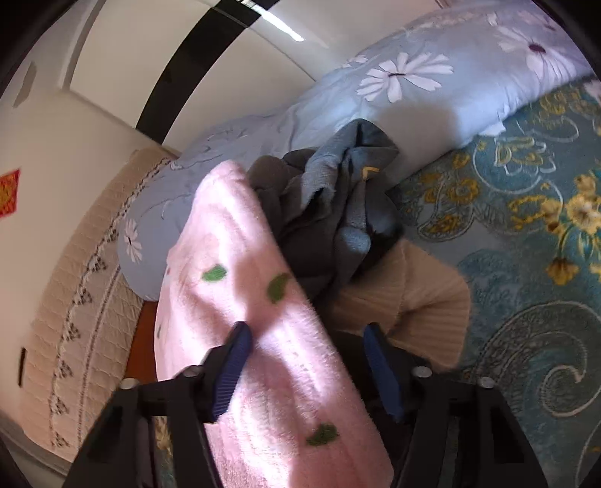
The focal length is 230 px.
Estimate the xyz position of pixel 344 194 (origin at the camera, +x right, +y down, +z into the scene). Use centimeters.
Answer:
(3.5, -4.0, 18.3)

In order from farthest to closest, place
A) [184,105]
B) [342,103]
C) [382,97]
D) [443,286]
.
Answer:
[184,105]
[342,103]
[382,97]
[443,286]

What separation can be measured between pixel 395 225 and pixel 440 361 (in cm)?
13.5

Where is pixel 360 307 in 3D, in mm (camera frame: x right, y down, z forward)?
(49, 52, 181)

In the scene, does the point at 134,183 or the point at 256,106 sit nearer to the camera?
the point at 134,183

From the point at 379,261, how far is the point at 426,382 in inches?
5.87

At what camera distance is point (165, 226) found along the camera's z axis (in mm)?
617

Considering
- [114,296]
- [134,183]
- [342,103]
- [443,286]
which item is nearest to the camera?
[443,286]

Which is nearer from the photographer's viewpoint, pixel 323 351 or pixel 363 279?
pixel 323 351

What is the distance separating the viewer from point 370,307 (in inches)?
7.07

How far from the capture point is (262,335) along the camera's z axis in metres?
0.11

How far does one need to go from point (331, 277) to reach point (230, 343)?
4.06 inches

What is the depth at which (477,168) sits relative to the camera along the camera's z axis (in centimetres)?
19.4

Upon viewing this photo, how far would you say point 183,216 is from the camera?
1.957 feet

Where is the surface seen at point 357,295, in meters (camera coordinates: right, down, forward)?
(0.048, 0.043, 0.188)

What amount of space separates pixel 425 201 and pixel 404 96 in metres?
0.18

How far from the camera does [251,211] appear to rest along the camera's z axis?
0.15 meters

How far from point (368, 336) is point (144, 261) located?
32.56 inches

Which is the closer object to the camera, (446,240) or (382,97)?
(446,240)

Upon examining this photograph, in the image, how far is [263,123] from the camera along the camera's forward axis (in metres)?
0.80

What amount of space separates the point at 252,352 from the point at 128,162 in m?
1.54

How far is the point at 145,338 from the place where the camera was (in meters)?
0.78

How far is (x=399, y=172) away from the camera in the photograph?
0.831ft
